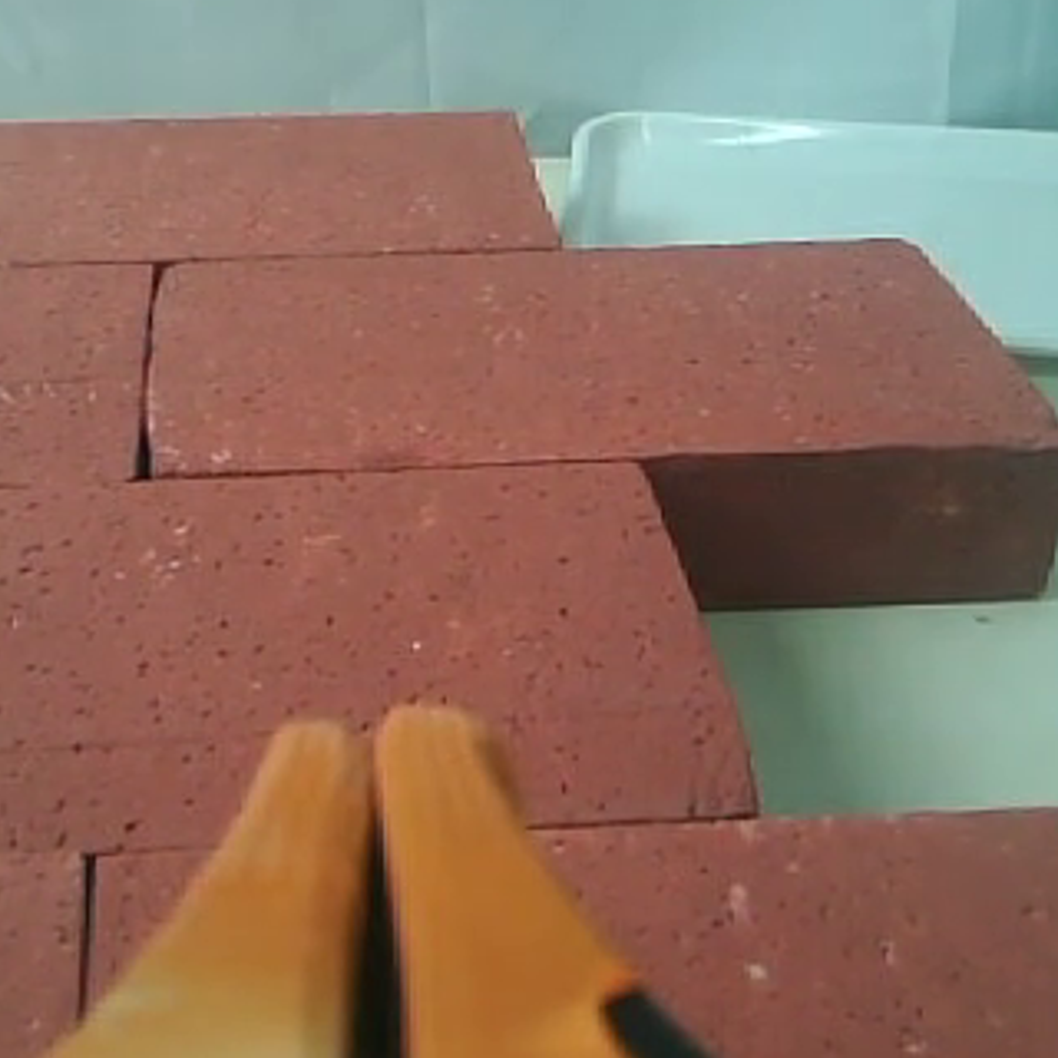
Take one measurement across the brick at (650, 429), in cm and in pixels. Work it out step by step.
Actual span ≈ 23.0 cm
Edge pixels: (154, 446), (1053, 416)
Apparent span = √((1053 − 154)² + (446 − 416)²) = 900 px
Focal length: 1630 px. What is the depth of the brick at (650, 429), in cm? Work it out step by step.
Distance from the camera = focal length × actual span ÷ apparent span = 1630 × 23.0 ÷ 900 = 41.7 cm
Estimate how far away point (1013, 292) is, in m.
0.588
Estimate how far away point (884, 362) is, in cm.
44.4
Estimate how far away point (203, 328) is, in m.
0.459
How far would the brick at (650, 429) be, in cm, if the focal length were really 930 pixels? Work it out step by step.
Distance from the camera = focal length × actual span ÷ apparent span = 930 × 23.0 ÷ 900 = 23.8 cm
